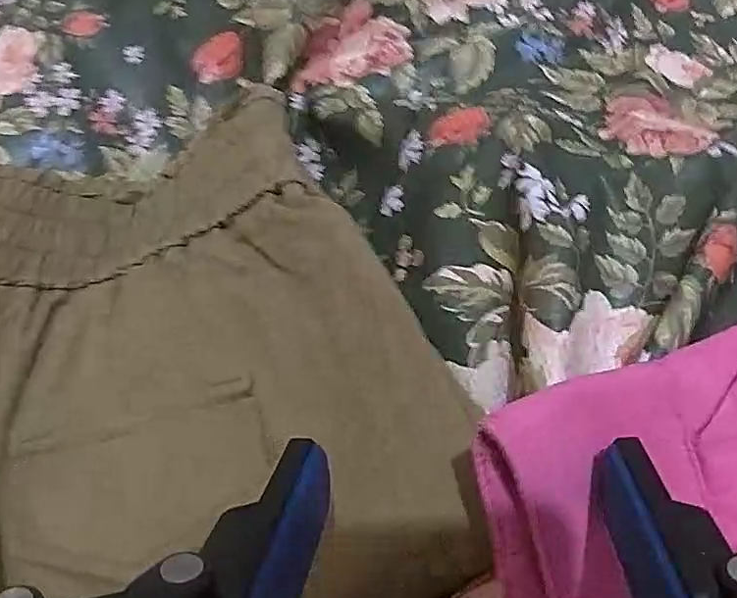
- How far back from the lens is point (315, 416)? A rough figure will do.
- 0.18 m
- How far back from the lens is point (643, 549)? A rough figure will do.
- 0.08 m
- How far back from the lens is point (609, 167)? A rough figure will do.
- 0.17 m
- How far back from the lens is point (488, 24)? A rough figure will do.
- 0.28 m
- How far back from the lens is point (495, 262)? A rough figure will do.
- 0.18 m
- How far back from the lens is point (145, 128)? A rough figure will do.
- 0.28 m
